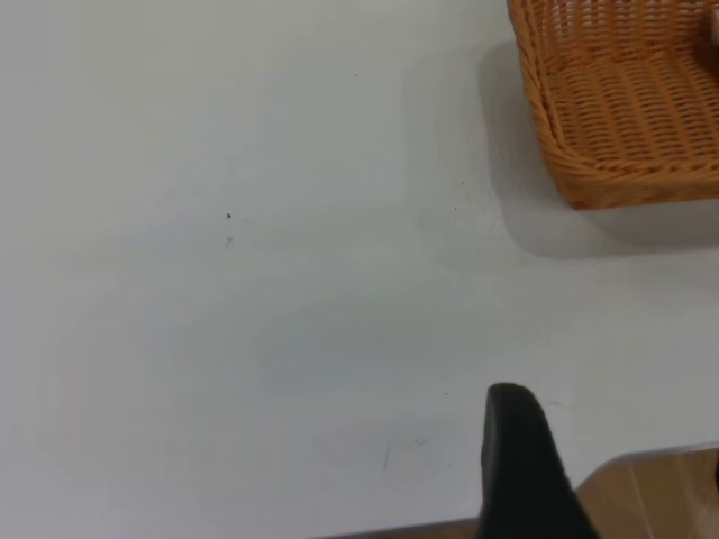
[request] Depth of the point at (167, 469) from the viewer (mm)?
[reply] 427 mm
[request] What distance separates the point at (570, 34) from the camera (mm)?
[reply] 531 mm
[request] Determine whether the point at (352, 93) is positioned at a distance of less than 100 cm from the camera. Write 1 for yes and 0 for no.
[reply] 1
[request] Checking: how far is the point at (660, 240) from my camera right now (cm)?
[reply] 47.8 cm
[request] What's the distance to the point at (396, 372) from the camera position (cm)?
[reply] 44.5 cm
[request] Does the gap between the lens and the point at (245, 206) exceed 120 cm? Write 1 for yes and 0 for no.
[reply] 0
